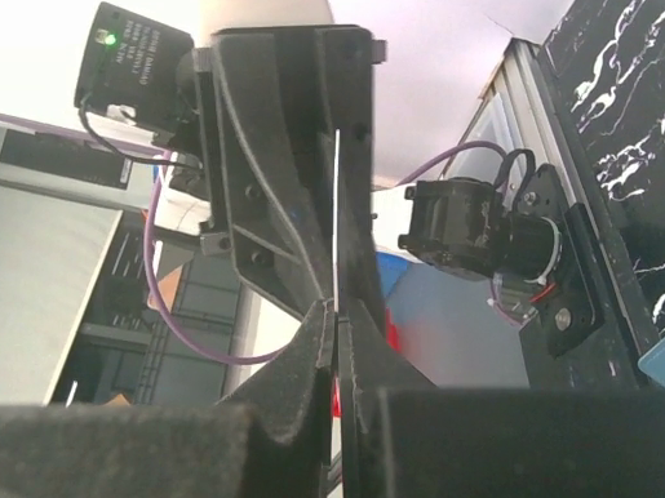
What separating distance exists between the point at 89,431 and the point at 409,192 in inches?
18.98

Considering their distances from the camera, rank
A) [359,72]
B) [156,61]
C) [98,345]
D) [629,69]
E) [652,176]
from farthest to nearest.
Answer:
[98,345] > [629,69] > [652,176] > [156,61] > [359,72]

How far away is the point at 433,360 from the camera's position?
77.1 cm

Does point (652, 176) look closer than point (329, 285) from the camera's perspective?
No

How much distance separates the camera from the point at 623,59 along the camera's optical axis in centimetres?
49.1

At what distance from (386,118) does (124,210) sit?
2.357 meters

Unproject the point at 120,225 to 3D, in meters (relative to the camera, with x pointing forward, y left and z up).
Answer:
(2.832, 1.063, 0.121)

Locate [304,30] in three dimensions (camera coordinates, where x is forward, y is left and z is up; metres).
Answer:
(0.218, 0.011, 0.086)

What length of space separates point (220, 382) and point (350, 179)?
2.448 meters

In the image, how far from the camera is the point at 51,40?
71.5cm

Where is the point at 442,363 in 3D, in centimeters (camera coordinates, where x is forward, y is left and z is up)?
(74.4, -14.6, -15.1)

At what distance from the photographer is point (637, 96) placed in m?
0.464

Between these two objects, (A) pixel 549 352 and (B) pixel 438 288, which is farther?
(B) pixel 438 288

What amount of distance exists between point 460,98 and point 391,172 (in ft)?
0.567

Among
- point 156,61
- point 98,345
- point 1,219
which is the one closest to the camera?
point 156,61

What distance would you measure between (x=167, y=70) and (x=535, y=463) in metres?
0.278

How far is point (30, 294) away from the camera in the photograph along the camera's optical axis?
8.363ft

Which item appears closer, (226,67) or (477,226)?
(226,67)

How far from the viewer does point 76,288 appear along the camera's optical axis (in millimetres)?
2624

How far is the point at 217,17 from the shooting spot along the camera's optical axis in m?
0.216

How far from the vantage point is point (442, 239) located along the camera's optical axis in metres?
0.485

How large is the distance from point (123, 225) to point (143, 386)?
0.851m

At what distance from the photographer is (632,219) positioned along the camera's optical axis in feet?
1.449
